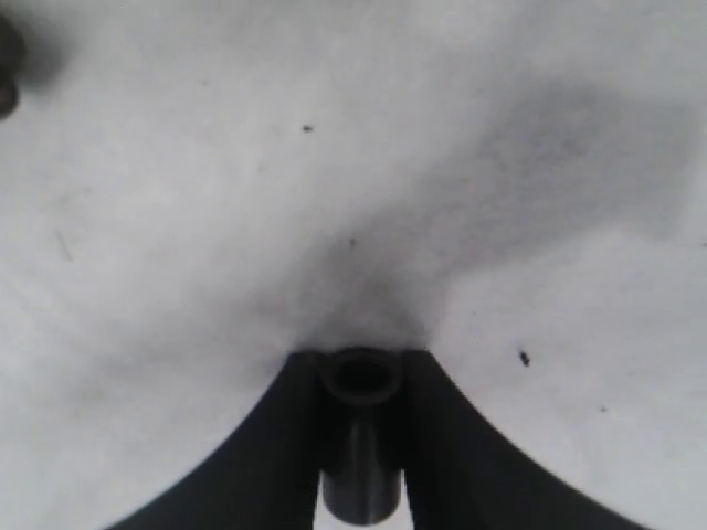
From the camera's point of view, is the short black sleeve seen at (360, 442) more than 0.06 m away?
yes
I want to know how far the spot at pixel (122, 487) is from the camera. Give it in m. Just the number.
0.129
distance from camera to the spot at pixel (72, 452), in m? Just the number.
0.122
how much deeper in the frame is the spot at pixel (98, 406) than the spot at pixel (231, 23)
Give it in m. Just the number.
0.029
